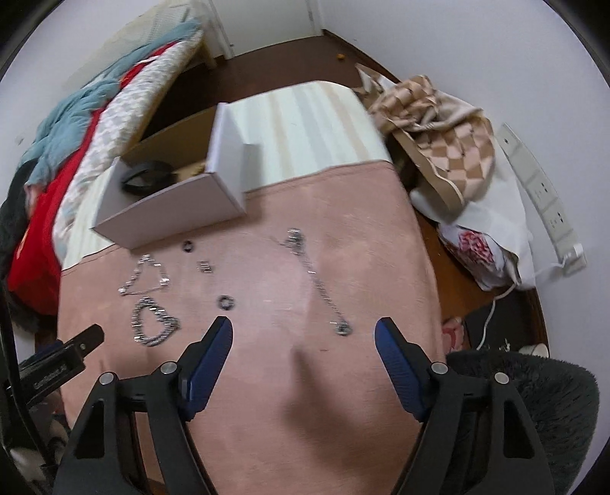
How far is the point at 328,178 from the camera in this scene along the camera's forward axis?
0.224 meters

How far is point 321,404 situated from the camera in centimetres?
15.3

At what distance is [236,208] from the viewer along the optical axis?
0.212 m

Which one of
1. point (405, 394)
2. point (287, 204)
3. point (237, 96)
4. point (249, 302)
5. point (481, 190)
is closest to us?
point (405, 394)

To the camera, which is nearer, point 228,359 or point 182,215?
point 228,359

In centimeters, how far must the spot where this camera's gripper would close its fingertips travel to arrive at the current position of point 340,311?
5.6

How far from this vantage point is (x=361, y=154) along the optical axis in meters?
0.230

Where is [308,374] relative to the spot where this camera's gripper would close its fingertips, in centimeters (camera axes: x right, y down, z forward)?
(0.3, 5.1, 3.5)

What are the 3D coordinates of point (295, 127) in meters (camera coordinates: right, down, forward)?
(-0.009, -0.164, 0.262)

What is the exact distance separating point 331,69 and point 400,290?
1.480 meters

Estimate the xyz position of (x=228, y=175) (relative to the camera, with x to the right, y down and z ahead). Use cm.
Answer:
(-6.7, -7.5, 19.6)

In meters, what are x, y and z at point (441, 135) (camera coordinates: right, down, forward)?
(0.382, -0.341, 0.500)

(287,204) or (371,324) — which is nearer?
(371,324)

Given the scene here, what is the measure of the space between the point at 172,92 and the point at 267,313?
2.201 meters

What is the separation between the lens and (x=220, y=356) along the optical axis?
0.286ft

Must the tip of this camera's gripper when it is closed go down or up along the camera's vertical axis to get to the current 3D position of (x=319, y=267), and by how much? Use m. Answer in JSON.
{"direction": "up", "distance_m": 0.029}

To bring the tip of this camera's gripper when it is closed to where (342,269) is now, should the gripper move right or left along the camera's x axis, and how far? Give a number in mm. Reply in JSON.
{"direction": "right", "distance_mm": 31}

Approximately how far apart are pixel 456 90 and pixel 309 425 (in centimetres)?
93.6

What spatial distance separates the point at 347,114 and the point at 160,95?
2.937 feet

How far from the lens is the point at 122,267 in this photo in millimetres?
237

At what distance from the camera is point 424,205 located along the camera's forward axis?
598mm

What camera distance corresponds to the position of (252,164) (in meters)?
0.251

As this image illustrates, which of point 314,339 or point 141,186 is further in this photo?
point 141,186

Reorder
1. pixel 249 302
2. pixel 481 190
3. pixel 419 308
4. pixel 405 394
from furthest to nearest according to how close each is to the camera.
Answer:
1. pixel 481 190
2. pixel 249 302
3. pixel 419 308
4. pixel 405 394

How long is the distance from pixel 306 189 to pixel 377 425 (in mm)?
220

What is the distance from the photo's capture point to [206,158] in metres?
0.272

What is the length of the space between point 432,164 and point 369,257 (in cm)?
44.4
